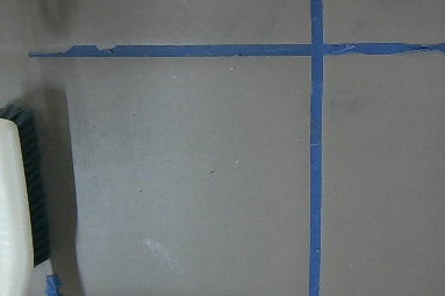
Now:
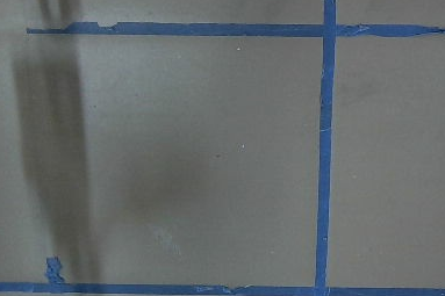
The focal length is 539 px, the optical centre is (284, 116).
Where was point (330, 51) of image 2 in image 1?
[318, 69]
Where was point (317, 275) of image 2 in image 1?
[311, 287]
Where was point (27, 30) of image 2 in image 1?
[29, 54]
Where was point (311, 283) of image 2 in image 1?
[305, 295]
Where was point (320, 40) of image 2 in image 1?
[308, 58]
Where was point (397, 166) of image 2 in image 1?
[386, 178]
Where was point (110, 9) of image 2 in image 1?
[109, 33]
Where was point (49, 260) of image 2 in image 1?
[49, 278]
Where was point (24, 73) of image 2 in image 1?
[26, 95]
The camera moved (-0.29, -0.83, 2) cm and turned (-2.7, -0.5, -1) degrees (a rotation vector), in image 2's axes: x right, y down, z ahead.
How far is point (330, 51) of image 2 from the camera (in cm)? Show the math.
Match in image 1: (318, 69)
Lens distortion: small
With the camera's turn undone = (318, 69) rotated by (2.7, 0.5, 1) degrees = (324, 44)
Disparity in y = 44 - 51 = -7 px, too small to triangulate
Estimated depth: about 44.4 cm
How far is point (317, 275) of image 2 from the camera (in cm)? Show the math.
Match in image 1: (311, 287)
Lens distortion: small
With the camera's turn undone = (311, 287) rotated by (2.7, 0.5, 1) degrees = (313, 260)
Disparity in y = 260 - 275 = -15 px
Pixels from centre = 260 - 116 = 144 px
Depth = (focal length * move down - pixels from centre * move ahead) / disparity = (539 * (-0.83) - 144 * 2) / (-15) = (-447.37 - 288) / (-15) = -735.37 / (-15) = 49.0 cm
